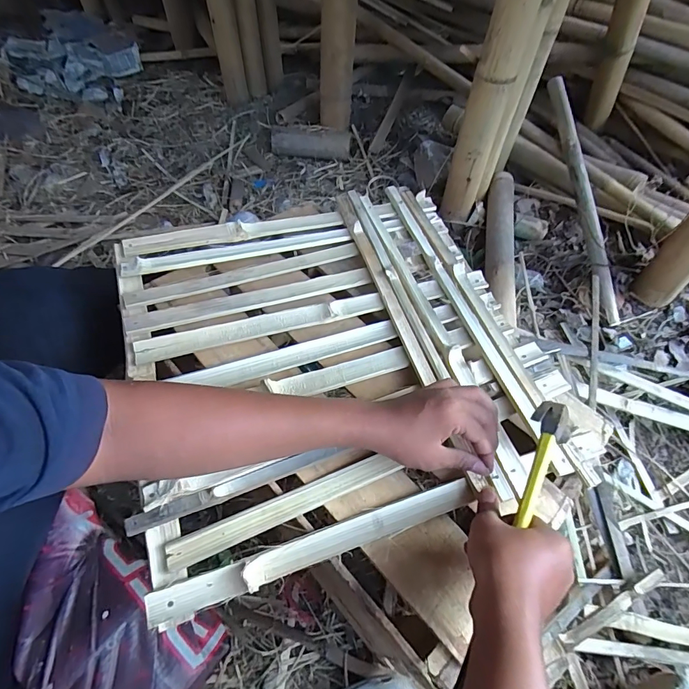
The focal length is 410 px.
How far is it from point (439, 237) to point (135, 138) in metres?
1.19

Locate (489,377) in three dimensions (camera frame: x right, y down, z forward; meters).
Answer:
(0.183, 0.042, 0.514)

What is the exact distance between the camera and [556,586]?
1.037 feet

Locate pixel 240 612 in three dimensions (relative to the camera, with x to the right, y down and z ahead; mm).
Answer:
(-171, 439, 668)

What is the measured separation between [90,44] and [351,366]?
1.79m

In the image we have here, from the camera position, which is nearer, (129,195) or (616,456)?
(616,456)

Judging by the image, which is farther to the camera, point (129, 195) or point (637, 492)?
point (129, 195)

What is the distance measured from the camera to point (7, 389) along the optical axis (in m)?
0.28

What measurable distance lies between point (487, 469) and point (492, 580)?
129mm

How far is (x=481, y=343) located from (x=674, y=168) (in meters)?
1.41

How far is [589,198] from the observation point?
1079 mm

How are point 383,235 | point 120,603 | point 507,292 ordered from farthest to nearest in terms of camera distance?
point 507,292, point 383,235, point 120,603

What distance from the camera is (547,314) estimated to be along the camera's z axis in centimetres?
105.9

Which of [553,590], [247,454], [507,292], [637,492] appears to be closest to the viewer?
[553,590]

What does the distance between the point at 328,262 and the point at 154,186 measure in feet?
2.89

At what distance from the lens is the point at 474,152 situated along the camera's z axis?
1.03 meters

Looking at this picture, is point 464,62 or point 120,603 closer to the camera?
point 120,603

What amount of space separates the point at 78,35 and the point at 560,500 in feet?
6.91

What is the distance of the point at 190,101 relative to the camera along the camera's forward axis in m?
1.52

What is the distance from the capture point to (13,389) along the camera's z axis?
0.28 metres

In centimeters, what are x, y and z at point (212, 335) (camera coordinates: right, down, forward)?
(-17.1, -1.2, 53.0)

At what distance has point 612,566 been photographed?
718 millimetres

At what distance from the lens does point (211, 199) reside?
1.19 metres
